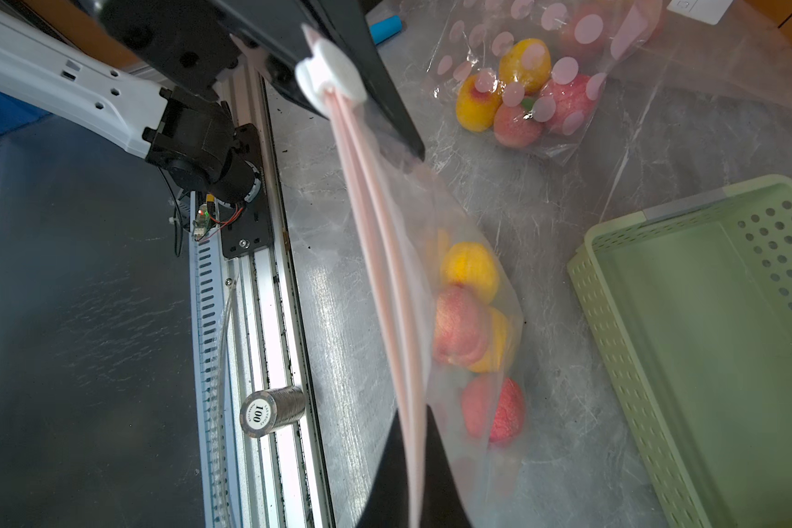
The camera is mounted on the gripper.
lateral correction for the peach @ (517, 128): Right
lateral correction for the green perforated basket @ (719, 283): Right: 344 millimeters
the green perforated basket axial distance ahead of gripper: 236 millimeters
remaining stroke from fingertips to the peach @ (517, 128): 340 millimeters
